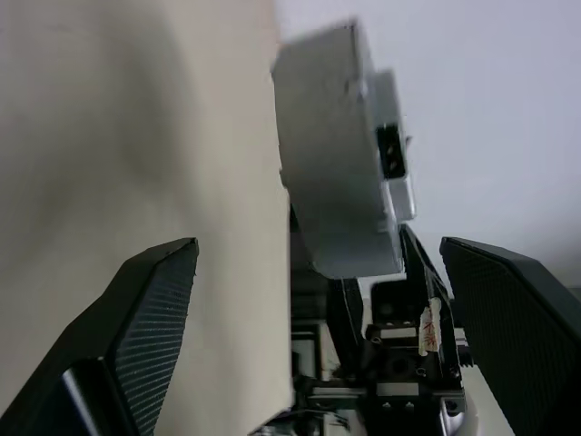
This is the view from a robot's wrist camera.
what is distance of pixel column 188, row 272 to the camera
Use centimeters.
Roughly 10 centimeters.
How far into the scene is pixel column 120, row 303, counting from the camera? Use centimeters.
Around 6 centimeters.
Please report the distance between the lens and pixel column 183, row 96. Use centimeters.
Its depth is about 22 centimeters.
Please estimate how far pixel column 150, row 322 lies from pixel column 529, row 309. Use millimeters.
It's about 71 millimeters.
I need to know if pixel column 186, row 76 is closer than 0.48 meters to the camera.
yes
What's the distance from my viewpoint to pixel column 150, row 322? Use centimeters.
Close to 7 centimeters.
